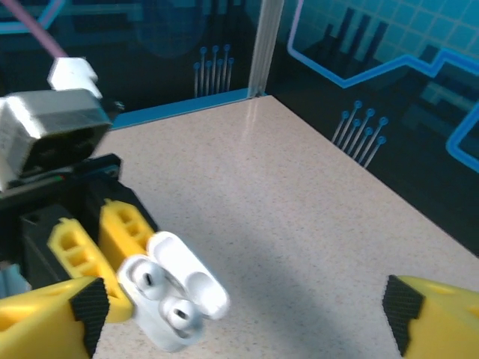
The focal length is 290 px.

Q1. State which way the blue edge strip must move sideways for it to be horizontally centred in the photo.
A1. right

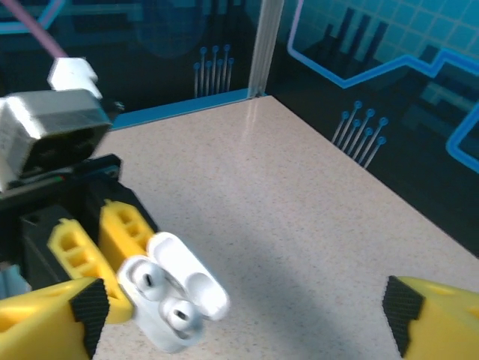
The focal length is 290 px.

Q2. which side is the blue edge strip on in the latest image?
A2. left

